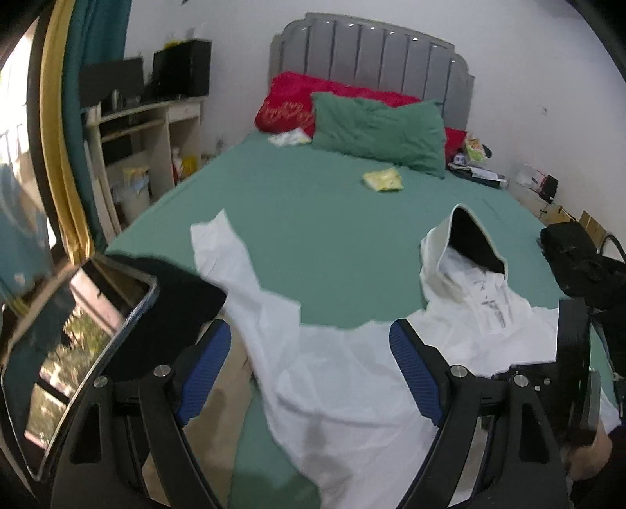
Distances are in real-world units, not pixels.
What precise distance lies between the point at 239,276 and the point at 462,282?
349 mm

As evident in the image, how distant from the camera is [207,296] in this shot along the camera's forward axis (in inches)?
8.53

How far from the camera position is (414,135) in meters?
0.89

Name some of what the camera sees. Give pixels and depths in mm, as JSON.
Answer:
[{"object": "bed", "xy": [333, 203], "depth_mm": 562}]

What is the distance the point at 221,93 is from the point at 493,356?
2.00 meters

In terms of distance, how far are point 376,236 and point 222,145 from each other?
66.24 inches

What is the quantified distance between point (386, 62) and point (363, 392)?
5.977 feet

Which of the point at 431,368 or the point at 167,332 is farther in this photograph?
the point at 167,332

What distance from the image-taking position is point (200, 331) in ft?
0.64

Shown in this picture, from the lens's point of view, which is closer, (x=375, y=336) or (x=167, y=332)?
(x=167, y=332)

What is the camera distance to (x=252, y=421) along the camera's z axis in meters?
0.19

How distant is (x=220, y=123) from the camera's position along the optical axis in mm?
1558

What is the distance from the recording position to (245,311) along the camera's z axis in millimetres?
259

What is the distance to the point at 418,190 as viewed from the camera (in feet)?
2.36

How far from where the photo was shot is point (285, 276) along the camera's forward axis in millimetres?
353

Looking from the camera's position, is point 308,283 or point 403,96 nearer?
point 308,283

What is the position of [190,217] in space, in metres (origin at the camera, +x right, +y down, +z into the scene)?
(-0.251, -0.081, 0.460)

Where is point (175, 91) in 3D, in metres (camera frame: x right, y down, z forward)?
(-0.910, -1.112, 1.157)
